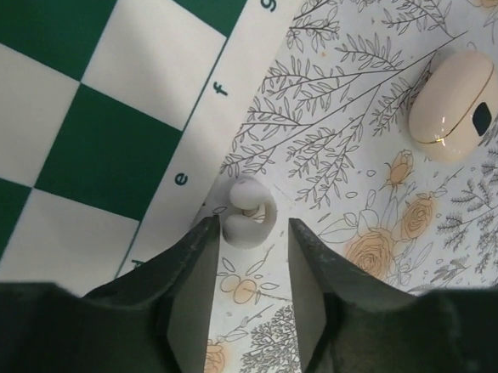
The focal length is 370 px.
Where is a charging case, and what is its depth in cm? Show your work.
Position in the image: (454, 108)
Opposite edges: (425, 151), (491, 58)
Apparent size = sqrt((491 - 425)**2 + (151 - 58)**2) = 114 px
Physical size ~ 5.3 cm
Depth = focal length * physical size / apparent size = 370 * 5.3 / 114 = 17.2 cm
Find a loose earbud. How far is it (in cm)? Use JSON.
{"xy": [247, 210], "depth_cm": 15.5}
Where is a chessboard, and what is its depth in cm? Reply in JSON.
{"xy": [22, 99], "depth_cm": 10.7}
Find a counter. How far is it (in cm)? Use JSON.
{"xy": [336, 150], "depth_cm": 17.2}
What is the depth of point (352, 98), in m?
0.168
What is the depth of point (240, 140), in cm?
14.7
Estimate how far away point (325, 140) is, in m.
0.167
